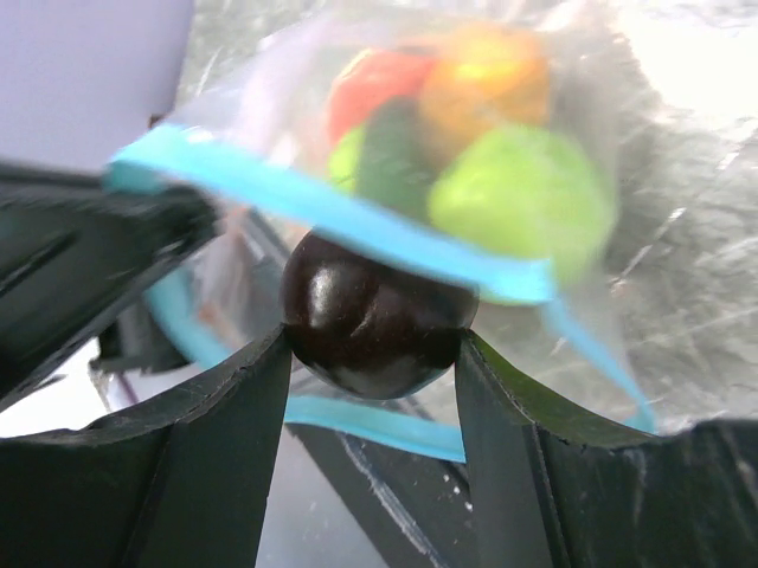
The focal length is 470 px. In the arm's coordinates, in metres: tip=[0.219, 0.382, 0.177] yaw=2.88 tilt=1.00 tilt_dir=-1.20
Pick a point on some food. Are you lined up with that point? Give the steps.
Food: pixel (374, 328)
Where the gripper would land if lowered straight down: (371, 339)
Gap right in the picture ≈ 0.018 m
Gap up in the picture ≈ 0.010 m
Picture right, in the arm's axes = (cos(yaw), sin(yaw)) = (cos(2.88), sin(2.88)) = (-0.966, 0.259)
Picture up, in the arm's axes = (-sin(yaw), cos(yaw)) = (-0.259, -0.966)
Move = gap right · picture right + gap up · picture up = 0.018 · (-0.966, 0.259) + 0.010 · (-0.259, -0.966) = (-0.020, -0.005) m
Target = tip + move = (0.219, 0.382) + (-0.020, -0.005) = (0.199, 0.377) m
Distance to move = √((-0.020)² + (-0.005)²) = 0.021 m
Lined up (within 0.02 m)? 0.021 ≥ 0.02, so no
